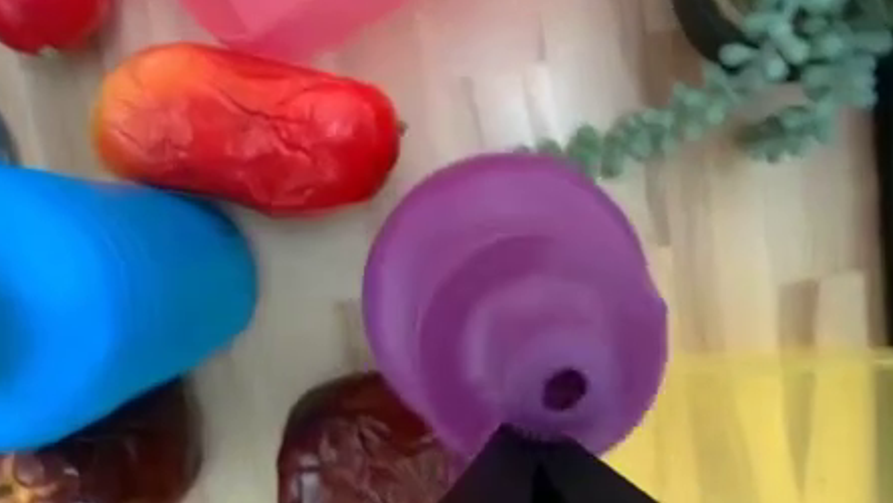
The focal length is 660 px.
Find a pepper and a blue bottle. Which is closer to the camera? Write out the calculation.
Pepper: pixel (230, 125), depth ≈ 22.9 cm
Blue bottle: pixel (33, 290), depth ≈ 14.9 cm
Comparison: 14.9 < 22.9
Answer: blue bottle
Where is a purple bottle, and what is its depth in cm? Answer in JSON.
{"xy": [511, 300], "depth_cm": 10.8}
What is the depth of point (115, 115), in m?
0.235
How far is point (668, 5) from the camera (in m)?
0.277
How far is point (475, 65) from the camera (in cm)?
27.8
